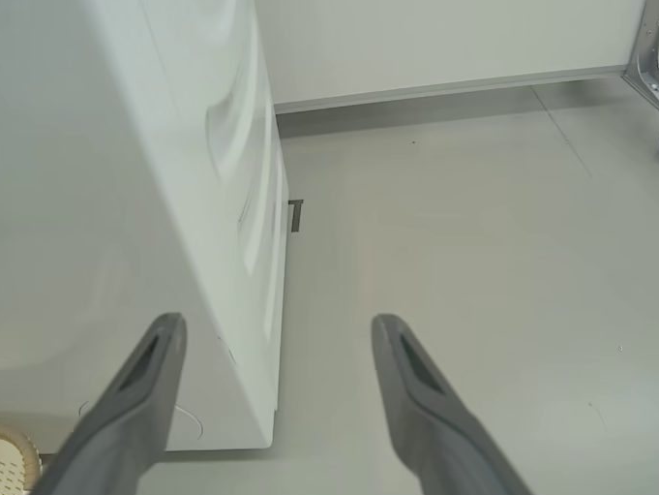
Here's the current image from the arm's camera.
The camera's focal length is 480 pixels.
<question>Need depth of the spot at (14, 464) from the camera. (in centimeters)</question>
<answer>Approximately 36.6 cm.</answer>
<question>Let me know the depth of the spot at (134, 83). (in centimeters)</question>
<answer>I'd say 22.0 cm.</answer>
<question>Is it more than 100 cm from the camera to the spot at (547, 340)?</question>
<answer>nope</answer>
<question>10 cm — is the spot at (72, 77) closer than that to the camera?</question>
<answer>nope</answer>
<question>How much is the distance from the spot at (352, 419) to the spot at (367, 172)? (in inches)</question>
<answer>18.5 in or so.</answer>
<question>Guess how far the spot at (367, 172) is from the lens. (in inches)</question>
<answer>Around 33.4 in.</answer>
